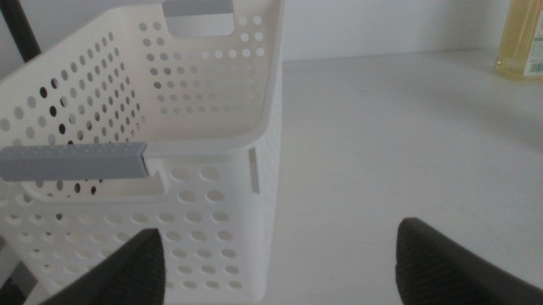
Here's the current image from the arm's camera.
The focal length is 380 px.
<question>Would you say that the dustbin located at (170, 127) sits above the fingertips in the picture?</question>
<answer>Yes</answer>
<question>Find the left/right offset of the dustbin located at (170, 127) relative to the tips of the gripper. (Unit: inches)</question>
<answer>Left by 4.8 inches</answer>
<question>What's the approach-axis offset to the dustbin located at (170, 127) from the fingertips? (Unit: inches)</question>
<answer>13.2 inches</answer>
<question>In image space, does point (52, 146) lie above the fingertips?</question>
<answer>Yes</answer>
